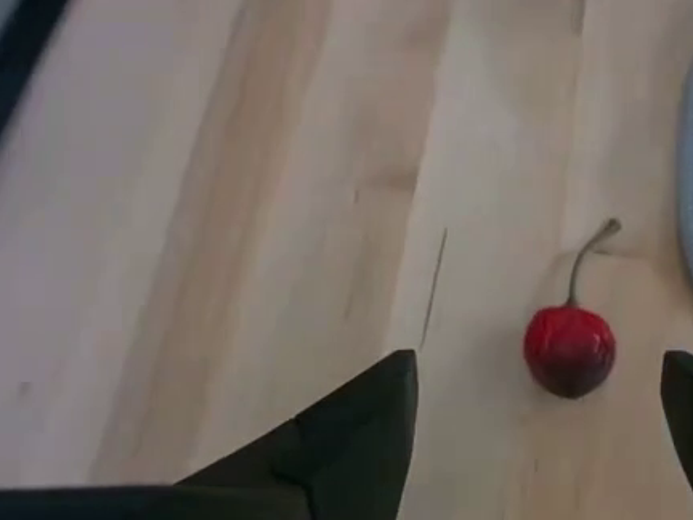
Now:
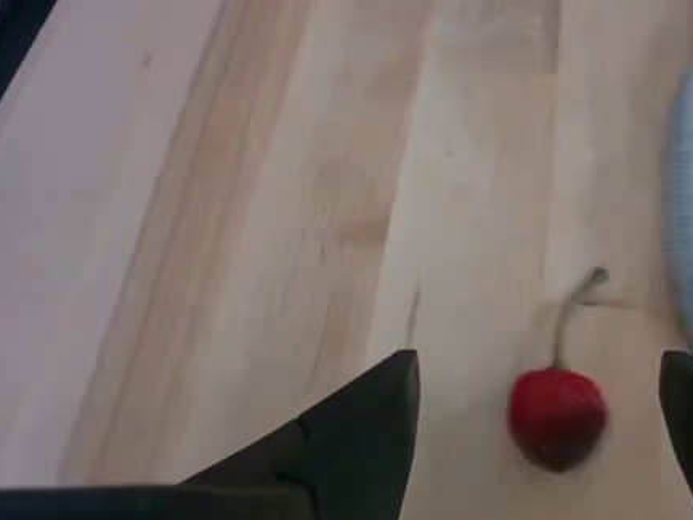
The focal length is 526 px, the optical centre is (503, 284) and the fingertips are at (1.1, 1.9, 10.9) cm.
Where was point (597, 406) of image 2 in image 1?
[607, 341]
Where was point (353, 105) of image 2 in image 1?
[386, 58]
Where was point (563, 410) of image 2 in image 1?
[576, 344]
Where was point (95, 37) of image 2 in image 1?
out of view
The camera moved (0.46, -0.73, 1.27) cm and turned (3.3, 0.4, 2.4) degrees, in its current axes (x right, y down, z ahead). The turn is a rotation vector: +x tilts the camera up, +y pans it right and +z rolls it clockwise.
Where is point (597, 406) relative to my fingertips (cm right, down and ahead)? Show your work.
Match in image 1: (607, 341)
Lens distortion: small
Without the rotation = (607, 341) rotated by (-3.3, -0.4, -2.4) degrees = (607, 367)
Shift in y = 367 - 406 = -39 px
Pixels from centre = 367 - 284 = 83 px
Depth = (focal length * move down - pixels from centre * move ahead) / shift = (526 * (-0.73) - 83 * 1.27) / (-39) = (-383.98 - 105.41) / (-39) = -489.39 / (-39) = 12.5 cm
Right of the camera = (x - centre x) * depth / focal length = (597 - 503) * 12.5 / 526 = 2.2 cm
Down from the camera = (y - centre y) * depth / focal length = (406 - 284) * 12.5 / 526 = 2.9 cm
From the fingertips = (right, down, depth) - fingertips = (2.2, 2.9, 12.5) - (1.1, 1.9, 10.9) = (1.1, 1.0, 1.6) cm
Is that point where the fingertips would close? maybe
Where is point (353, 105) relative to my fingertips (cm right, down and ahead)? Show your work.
Match in image 1: (386, 58)
Lens distortion: small
Without the rotation = (386, 58) rotated by (-3.3, -0.4, -2.4) degrees = (376, 98)
Shift in x = 376 - 353 = 23 px
Pixels from centre = 376 - 503 = -127 px
Depth = (focal length * move right - pixels from centre * move ahead) / shift = (526 * 0.46 - (-127) * 1.27) / 23 = (241.96 - (-161.29)) / 23 = 403.25 / 23 = 17.5 cm
Right of the camera = (x - centre x) * depth / focal length = (353 - 503) * 17.5 / 526 = -5.0 cm
Down from the camera = (y - centre y) * depth / focal length = (105 - 284) * 17.5 / 526 = -6.0 cm
From the fingertips = (right, down, depth) - fingertips = (-5.0, -6.0, 17.5) - (1.1, 1.9, 10.9) = (-6.1, -7.9, 6.6) cm
Is that point where the fingertips would close? no
